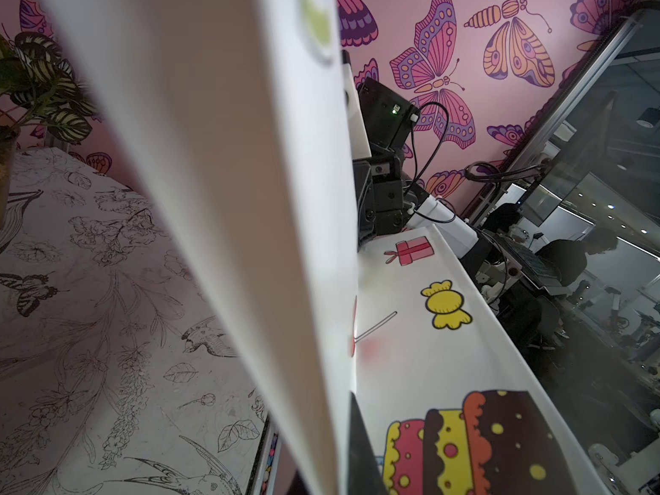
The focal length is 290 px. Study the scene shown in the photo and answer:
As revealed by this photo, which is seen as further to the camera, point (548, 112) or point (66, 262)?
point (548, 112)

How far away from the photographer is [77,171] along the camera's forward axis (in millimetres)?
693

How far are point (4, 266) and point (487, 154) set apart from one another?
3.051 ft

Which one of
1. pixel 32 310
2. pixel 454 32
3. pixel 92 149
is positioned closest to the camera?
pixel 32 310

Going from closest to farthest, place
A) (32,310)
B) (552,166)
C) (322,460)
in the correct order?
(322,460), (32,310), (552,166)

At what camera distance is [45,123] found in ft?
1.504

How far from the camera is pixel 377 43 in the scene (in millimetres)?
608

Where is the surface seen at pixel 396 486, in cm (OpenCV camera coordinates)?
(2.8, 9.4, 12.1)

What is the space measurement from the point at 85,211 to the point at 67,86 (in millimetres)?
272

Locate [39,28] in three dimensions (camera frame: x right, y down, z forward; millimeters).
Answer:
(-589, -418, 595)

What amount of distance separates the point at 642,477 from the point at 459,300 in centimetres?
89.2

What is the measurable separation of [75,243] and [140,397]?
31.7 cm

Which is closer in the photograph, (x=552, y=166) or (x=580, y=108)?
(x=552, y=166)

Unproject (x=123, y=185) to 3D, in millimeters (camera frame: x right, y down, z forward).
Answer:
(-520, -147, 740)

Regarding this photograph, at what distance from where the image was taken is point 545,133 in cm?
61.7

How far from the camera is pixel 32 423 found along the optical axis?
1.112 ft

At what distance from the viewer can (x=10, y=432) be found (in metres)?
0.325

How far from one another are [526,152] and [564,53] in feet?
0.622

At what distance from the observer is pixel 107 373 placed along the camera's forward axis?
0.413 meters

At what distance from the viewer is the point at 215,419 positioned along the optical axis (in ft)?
1.432

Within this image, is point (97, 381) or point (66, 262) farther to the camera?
point (66, 262)

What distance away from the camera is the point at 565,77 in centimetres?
59.2

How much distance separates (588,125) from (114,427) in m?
0.831
